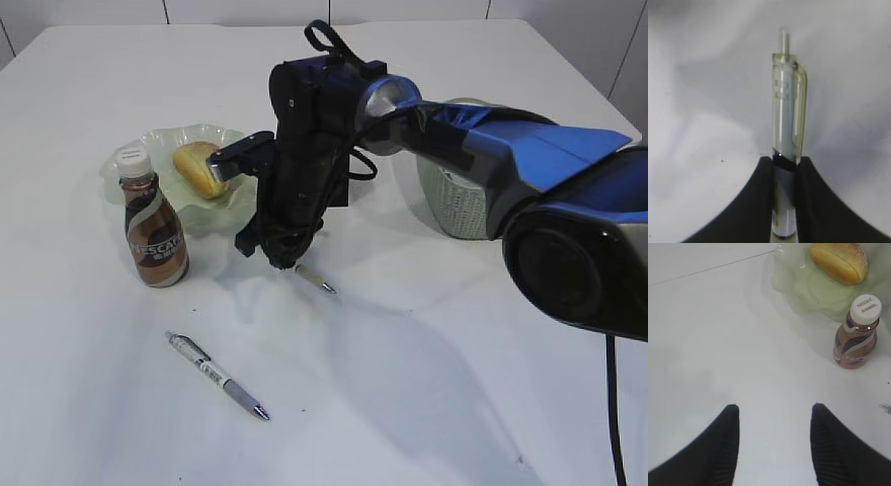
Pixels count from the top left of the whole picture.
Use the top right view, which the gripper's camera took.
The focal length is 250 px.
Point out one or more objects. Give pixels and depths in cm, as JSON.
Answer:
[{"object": "translucent clip", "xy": [787, 116], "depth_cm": 11.0}]

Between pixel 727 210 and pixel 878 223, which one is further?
pixel 878 223

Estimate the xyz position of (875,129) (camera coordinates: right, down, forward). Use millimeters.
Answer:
(59, 5, 135)

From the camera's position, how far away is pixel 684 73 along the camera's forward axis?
14.0cm

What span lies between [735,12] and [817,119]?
0.235 ft

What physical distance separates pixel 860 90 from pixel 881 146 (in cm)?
3.4

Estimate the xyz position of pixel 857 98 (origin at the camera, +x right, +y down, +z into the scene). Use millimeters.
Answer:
(48, -13, 133)

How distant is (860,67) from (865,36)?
1.6cm

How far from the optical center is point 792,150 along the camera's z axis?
0.114m

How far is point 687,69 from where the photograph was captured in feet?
0.456

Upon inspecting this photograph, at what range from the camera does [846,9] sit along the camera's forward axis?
0.125 m

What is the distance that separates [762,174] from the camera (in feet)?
0.325

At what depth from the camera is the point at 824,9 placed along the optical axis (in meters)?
0.126

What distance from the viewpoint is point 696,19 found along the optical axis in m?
0.133

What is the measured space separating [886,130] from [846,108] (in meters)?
0.025

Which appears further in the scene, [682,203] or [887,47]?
[682,203]

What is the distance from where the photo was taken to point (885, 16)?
123 millimetres
